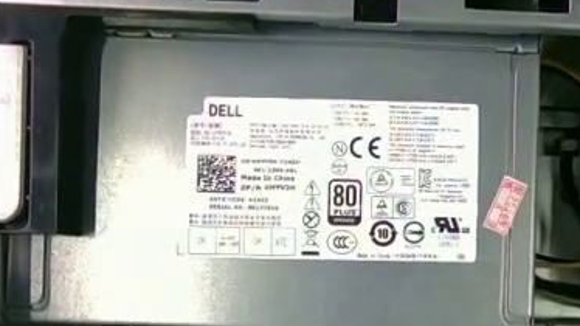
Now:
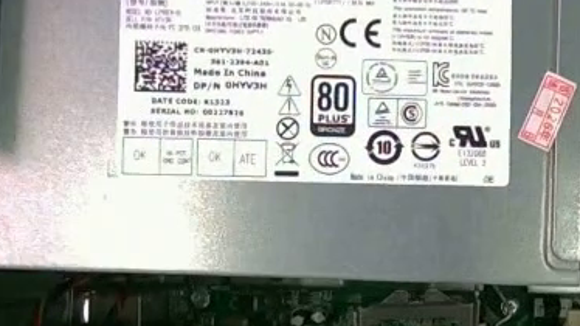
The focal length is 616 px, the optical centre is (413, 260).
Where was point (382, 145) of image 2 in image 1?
[381, 231]
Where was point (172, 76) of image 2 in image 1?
[225, 181]
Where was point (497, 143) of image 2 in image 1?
[467, 230]
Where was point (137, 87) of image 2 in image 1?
[199, 189]
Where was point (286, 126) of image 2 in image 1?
[309, 218]
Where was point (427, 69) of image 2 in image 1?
[415, 174]
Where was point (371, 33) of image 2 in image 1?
[373, 147]
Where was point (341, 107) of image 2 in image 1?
[351, 203]
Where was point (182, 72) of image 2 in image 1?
[232, 177]
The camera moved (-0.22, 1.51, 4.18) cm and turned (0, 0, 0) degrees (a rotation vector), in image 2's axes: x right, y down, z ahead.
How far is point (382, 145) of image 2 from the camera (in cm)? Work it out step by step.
Same point in image 1: (381, 231)
Lens distortion: small
Corrected for the turn = (381, 231) rotated by (0, 0, 0) degrees = (381, 231)
Disparity in y = 231 − 145 = 86 px
Pixels from centre = 231 − 260 = -29 px
Depth = (focal length × move down − pixels from centre × move ahead) ÷ disparity = (616 × 1.51 − (-29) × 4.18) ÷ 86 = (930.16 − (-121.22)) ÷ 86 = 1051.38 ÷ 86 = 12.2 cm
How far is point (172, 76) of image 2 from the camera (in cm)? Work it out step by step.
Same point in image 1: (225, 181)
Lens distortion: small
Corrected for the turn = (225, 181) rotated by (0, 0, 0) degrees = (225, 181)
Disparity in y = 181 − 76 = 105 px
Pixels from centre = 181 − 260 = -79 px
Depth = (focal length × move down − pixels from centre × move ahead) ÷ disparity = (616 × 1.51 − (-79) × 4.18) ÷ 105 = (930.16 − (-330.22)) ÷ 105 = 1260.38 ÷ 105 = 12.0 cm
